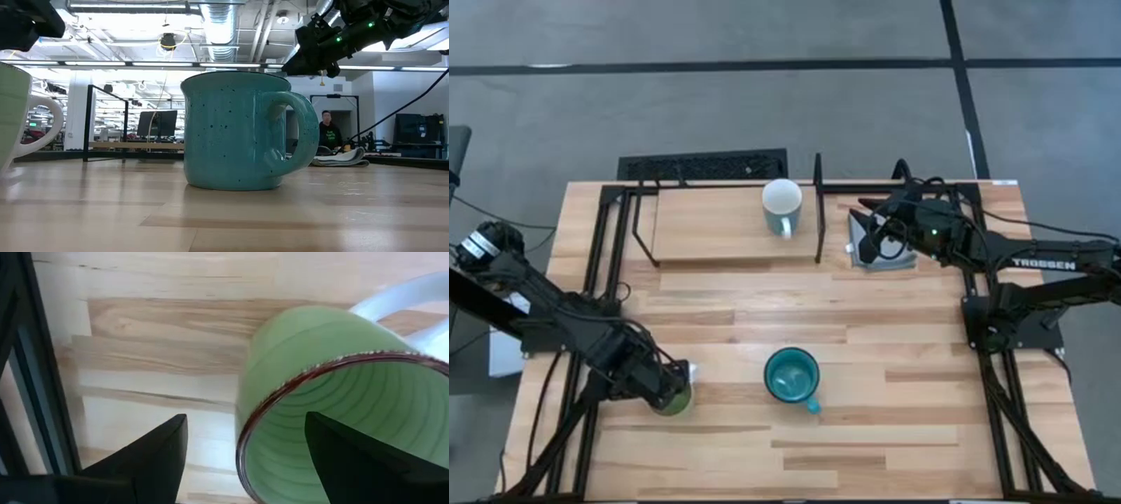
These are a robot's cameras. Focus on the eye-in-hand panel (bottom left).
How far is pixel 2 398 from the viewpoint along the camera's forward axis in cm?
21.6

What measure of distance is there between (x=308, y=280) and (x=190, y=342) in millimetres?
89

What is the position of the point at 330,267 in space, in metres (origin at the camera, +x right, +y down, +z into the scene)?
(0.065, -0.068, 0.160)

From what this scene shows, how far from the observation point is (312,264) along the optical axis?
15.9cm

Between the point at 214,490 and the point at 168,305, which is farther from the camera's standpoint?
the point at 214,490

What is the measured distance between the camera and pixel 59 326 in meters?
0.184

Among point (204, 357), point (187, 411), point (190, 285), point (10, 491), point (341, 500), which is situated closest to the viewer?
point (10, 491)

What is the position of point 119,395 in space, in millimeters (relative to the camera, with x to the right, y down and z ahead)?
(-88, 15, 214)

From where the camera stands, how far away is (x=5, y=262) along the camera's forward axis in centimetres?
14.8

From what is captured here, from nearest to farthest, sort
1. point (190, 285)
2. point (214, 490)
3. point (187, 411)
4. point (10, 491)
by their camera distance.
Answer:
point (10, 491) < point (190, 285) < point (187, 411) < point (214, 490)

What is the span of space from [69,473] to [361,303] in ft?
0.940

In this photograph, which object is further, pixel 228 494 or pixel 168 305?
pixel 228 494

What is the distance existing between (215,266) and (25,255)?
11.5cm

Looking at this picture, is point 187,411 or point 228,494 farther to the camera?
point 228,494

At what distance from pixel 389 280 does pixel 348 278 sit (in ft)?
0.084

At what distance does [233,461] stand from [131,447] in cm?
19.0

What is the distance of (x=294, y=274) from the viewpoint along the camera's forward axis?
16.2cm

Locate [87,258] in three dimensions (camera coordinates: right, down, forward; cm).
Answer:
(-8.7, -7.5, 16.0)

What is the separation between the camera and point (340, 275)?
0.531ft

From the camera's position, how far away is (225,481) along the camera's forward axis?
0.266 metres

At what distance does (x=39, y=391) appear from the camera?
0.195 meters

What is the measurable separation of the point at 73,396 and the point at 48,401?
0.066 ft

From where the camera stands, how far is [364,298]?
168mm
